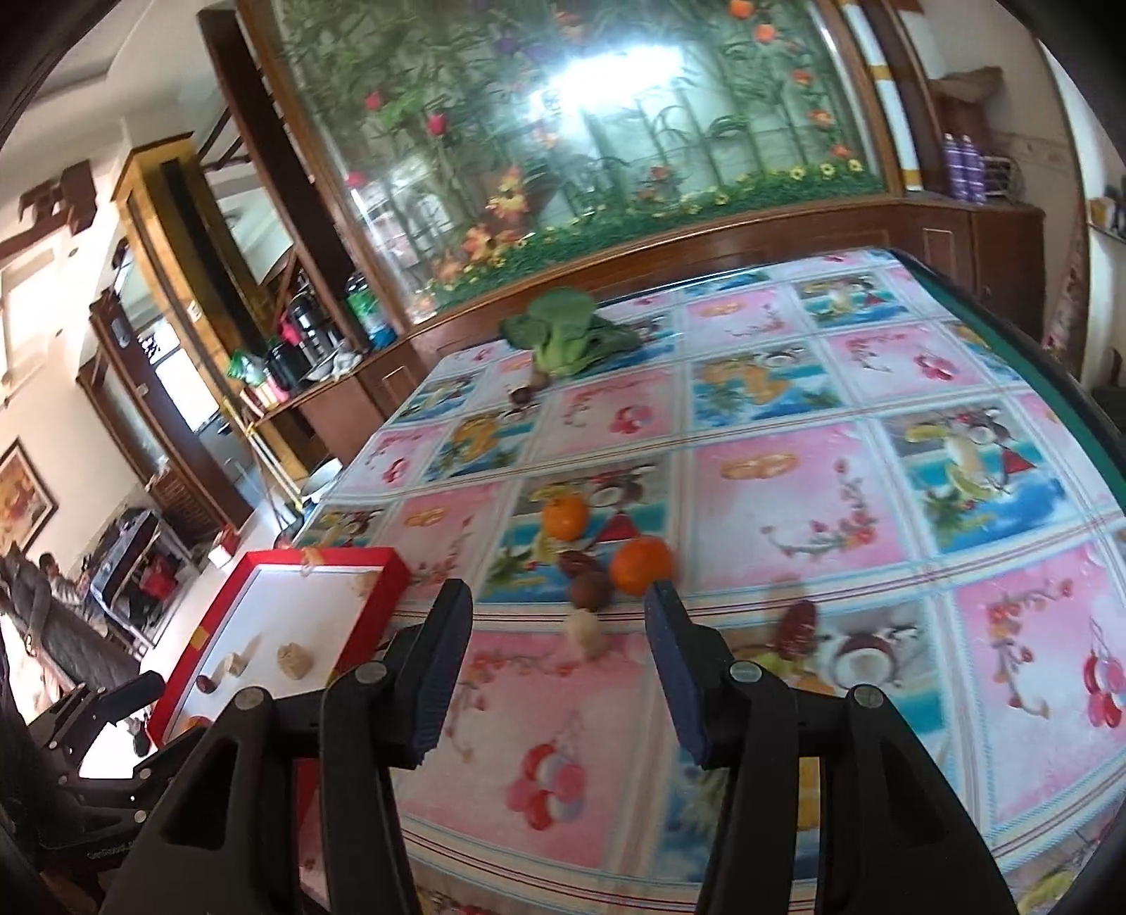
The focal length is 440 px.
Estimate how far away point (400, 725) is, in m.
0.064
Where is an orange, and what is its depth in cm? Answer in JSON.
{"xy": [642, 564], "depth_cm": 21.3}
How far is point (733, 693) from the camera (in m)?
0.069
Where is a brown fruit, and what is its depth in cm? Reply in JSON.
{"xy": [592, 592], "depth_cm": 22.2}
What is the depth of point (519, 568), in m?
0.284
